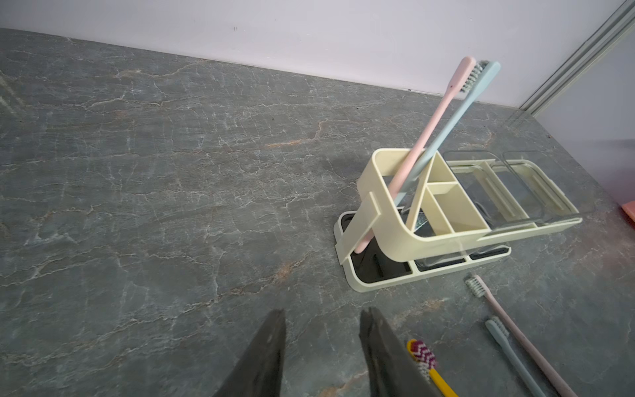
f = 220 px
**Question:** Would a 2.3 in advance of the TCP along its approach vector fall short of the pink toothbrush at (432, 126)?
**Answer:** Yes

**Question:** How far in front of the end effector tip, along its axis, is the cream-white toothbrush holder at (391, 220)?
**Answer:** Estimated 6.9 cm.

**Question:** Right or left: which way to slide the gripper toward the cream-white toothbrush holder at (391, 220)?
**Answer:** That's right.

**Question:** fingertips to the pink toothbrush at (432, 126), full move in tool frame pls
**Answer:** It's 9.0 cm to the right, 5.3 cm up and 12.1 cm forward in the gripper's frame.

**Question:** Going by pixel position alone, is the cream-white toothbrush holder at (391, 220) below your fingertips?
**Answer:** No.

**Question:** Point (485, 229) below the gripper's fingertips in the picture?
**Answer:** No.

